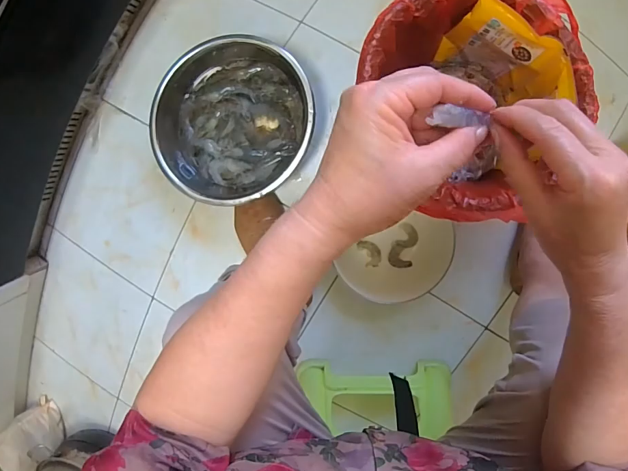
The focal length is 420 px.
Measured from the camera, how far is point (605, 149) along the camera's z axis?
0.609ft

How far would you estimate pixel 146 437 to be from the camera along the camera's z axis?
0.835ft

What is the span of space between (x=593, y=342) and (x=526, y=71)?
0.366 metres

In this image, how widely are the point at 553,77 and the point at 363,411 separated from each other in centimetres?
70.2

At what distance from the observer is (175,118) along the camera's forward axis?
69.9 cm

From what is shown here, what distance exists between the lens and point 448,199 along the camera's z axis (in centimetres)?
43.2

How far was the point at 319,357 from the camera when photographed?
801 mm

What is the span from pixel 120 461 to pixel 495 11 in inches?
20.48

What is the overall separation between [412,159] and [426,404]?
57.4 cm

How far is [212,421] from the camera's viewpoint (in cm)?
27.0

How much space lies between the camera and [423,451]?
0.310 meters

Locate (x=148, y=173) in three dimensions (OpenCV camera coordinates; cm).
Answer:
(-32.3, -12.4, 76.7)

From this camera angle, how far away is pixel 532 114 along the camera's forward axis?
8.09 inches

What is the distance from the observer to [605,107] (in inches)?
25.38

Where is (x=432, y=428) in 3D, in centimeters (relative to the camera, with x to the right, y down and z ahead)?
(19.5, 32.4, 63.4)

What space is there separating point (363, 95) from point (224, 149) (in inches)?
21.13

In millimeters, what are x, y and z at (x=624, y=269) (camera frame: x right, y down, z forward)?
(192, 17, 210)
